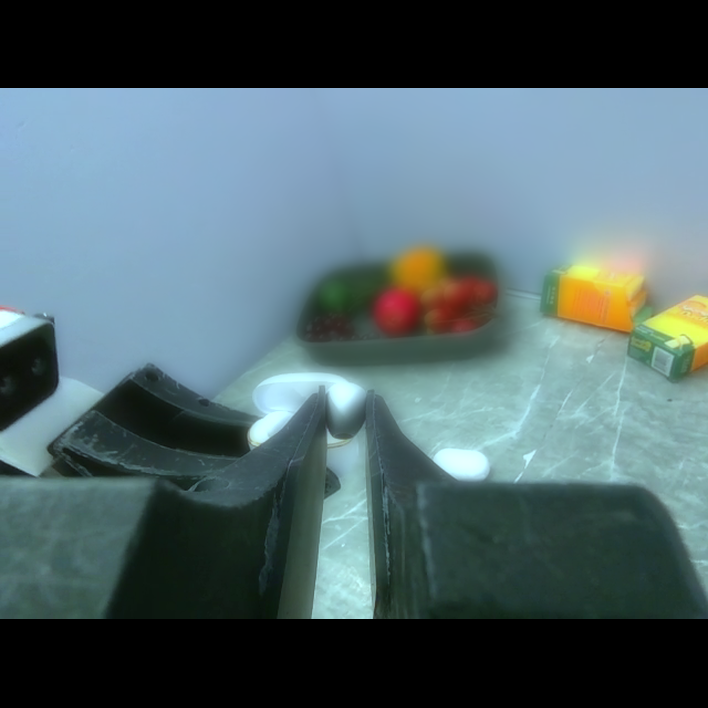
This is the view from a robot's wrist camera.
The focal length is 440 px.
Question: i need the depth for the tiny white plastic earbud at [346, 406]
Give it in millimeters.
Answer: 139

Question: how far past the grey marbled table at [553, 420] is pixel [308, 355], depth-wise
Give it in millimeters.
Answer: 235

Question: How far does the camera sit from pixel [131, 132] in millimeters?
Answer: 598

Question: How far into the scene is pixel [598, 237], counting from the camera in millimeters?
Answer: 661

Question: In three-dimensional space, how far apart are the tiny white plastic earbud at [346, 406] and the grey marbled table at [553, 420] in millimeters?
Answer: 492

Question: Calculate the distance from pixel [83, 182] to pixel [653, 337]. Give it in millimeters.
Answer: 777

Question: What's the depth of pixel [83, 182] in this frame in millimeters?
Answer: 572

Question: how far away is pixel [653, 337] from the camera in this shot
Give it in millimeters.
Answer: 559

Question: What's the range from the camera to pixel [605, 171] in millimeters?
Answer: 597

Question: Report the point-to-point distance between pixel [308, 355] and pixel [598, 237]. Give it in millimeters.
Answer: 512

